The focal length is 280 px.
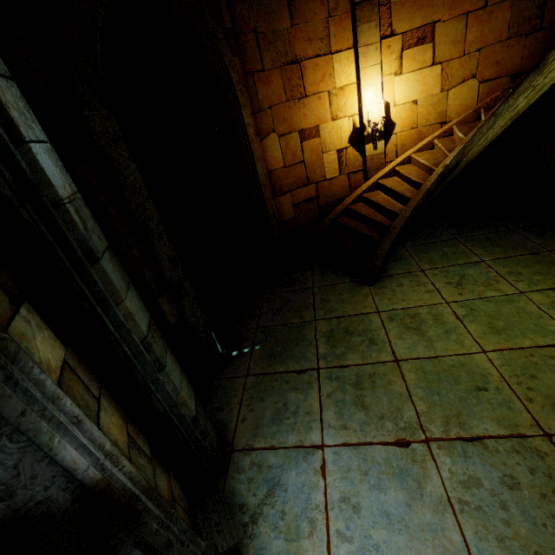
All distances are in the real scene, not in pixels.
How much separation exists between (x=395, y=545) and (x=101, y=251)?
3.39 metres

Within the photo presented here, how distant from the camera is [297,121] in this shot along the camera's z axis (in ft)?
21.1

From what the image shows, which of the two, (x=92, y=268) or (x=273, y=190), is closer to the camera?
(x=92, y=268)

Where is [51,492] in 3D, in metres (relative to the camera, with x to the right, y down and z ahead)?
(-1.11, 1.05, 1.36)

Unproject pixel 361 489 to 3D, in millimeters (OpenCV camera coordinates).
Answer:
(830, 2104, 2754)

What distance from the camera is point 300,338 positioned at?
479 centimetres

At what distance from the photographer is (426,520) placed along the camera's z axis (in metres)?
2.45

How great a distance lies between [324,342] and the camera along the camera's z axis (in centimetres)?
458

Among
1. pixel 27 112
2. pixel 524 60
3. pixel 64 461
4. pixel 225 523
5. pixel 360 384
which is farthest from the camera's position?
pixel 524 60

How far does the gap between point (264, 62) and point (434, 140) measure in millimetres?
4187

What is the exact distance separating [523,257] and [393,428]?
4.47 meters

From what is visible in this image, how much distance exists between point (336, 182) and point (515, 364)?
18.1 feet

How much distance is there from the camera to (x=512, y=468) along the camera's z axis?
8.59 feet

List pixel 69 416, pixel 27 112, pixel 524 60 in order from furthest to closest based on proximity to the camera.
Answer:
pixel 524 60 → pixel 27 112 → pixel 69 416

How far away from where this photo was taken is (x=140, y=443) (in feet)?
7.50

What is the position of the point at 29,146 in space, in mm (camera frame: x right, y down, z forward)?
(-1425, -756, 1598)

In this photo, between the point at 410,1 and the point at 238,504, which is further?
the point at 410,1

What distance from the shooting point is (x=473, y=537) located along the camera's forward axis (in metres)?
2.30

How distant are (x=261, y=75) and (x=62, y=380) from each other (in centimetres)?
635

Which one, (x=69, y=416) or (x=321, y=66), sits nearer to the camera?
(x=69, y=416)

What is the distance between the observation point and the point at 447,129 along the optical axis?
6.32 m

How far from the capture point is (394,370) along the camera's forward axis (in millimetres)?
3816

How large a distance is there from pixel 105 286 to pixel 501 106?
5.70 m
